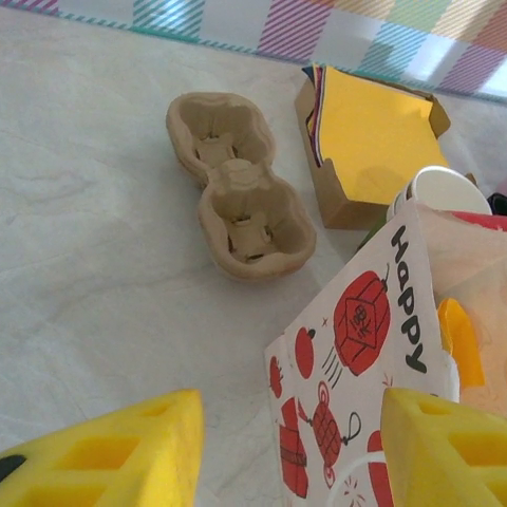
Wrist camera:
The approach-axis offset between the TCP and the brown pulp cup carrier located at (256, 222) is 0.344 m.
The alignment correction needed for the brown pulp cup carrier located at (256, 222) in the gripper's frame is 0.034 m left and 0.090 m down.
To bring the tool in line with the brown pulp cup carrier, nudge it left.
